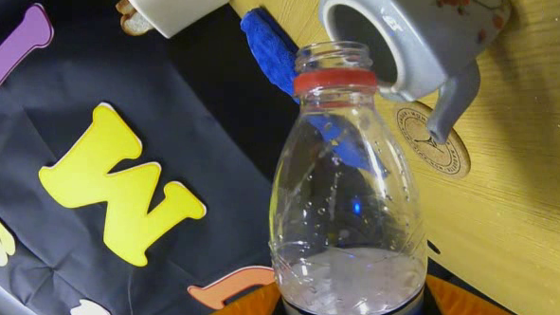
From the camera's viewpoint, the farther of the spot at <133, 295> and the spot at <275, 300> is the spot at <133, 295>.
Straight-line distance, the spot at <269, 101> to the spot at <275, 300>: 55.1 cm.
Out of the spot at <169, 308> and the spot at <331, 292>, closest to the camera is the spot at <331, 292>.
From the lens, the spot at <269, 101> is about 62.6 cm away.
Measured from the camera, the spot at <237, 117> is 62.3 cm away.
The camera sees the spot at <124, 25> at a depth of 52.7 cm.
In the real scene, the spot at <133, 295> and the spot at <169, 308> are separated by 11.8 cm, point to point.
